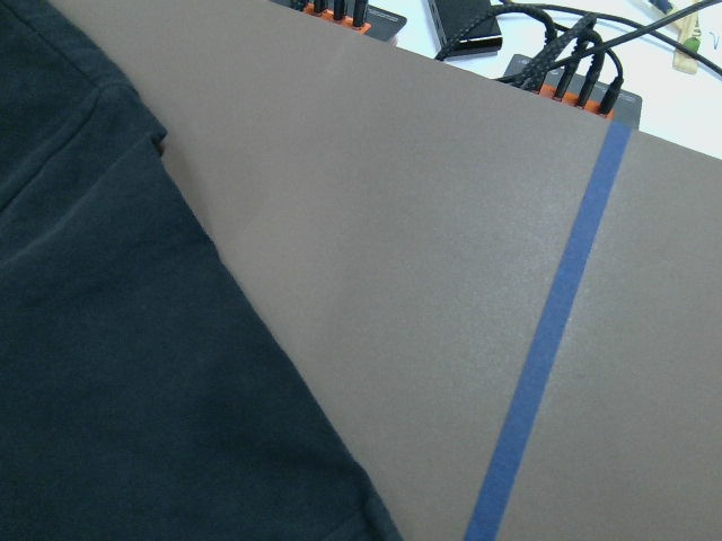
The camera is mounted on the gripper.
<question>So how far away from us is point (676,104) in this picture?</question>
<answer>It's about 36.5 cm away.</answer>
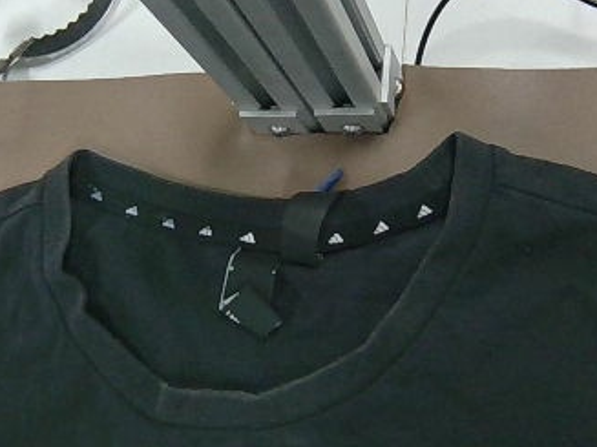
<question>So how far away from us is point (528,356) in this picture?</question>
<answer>It's about 32.3 cm away.</answer>
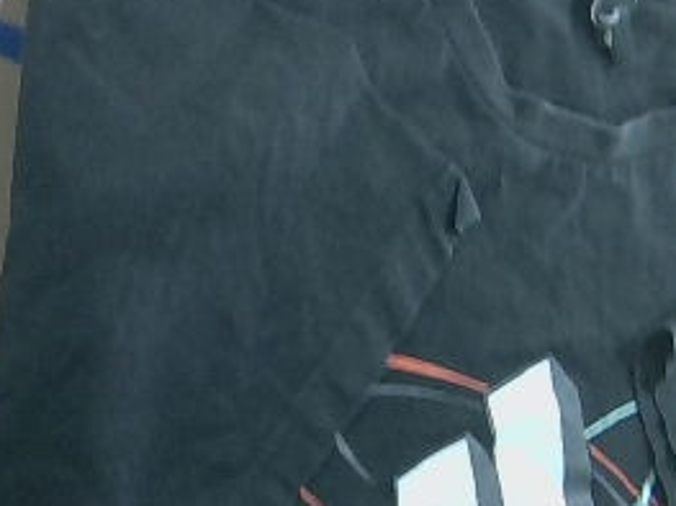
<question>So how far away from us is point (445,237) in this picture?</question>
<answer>It's about 43.4 cm away.</answer>
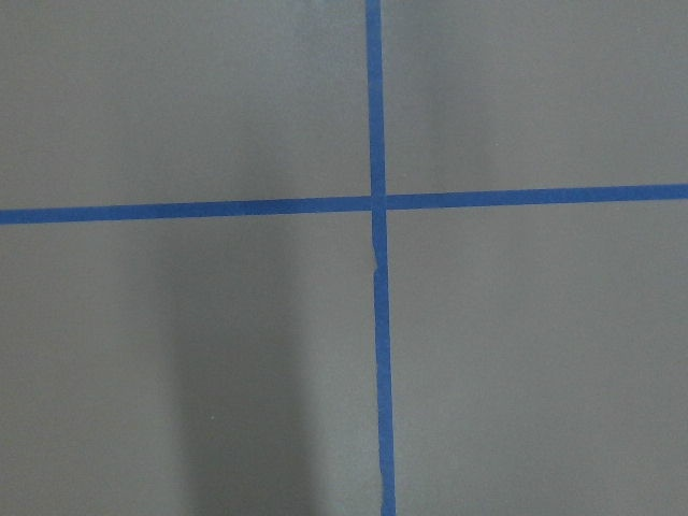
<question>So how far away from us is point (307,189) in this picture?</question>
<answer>It's about 32.9 cm away.</answer>
